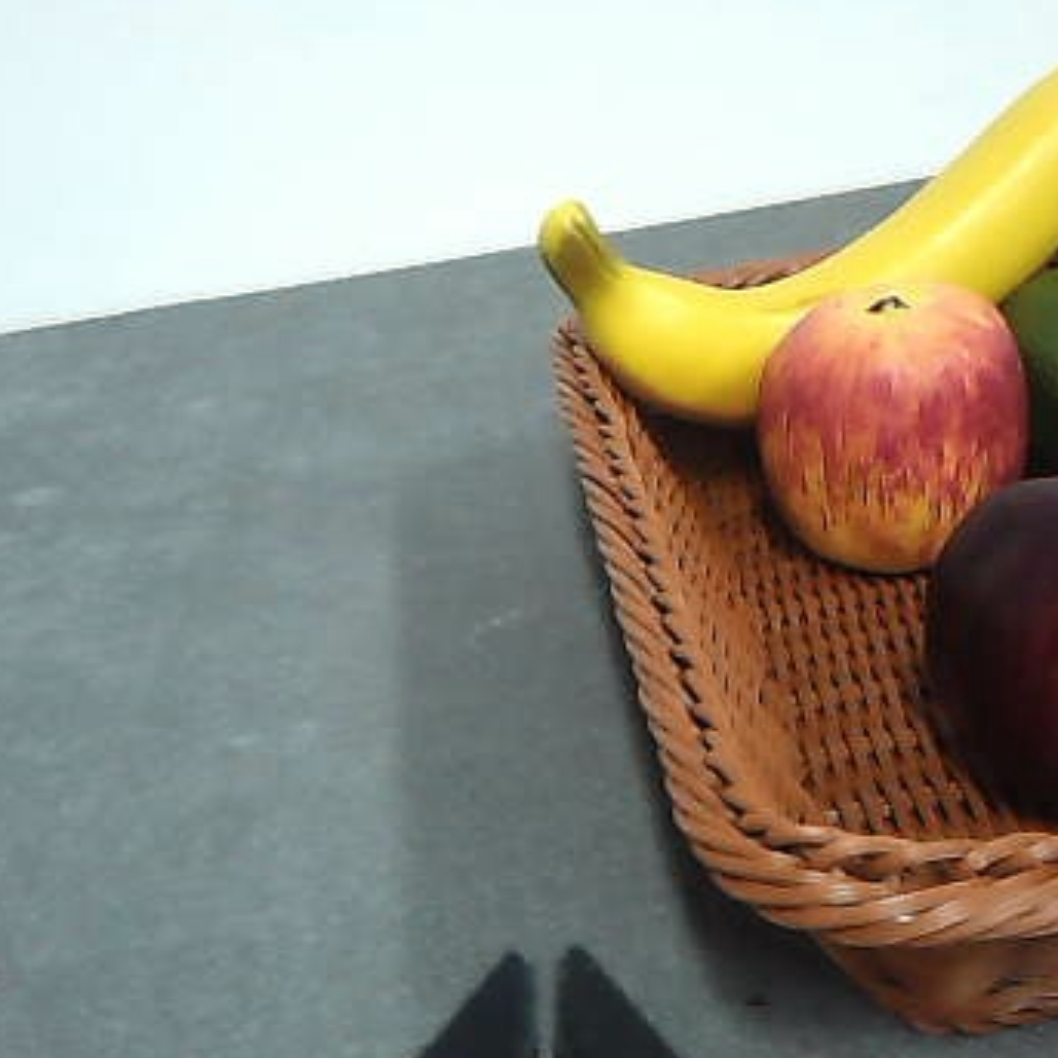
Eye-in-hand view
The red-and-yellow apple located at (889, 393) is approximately 7 centimetres in width.
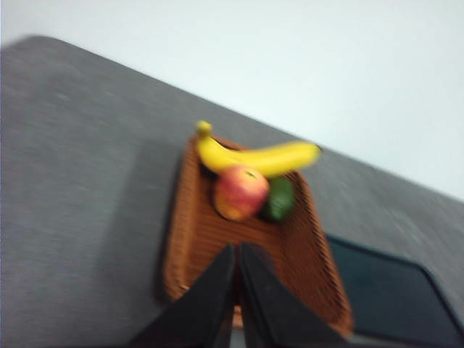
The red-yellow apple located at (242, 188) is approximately 7 centimetres in width.
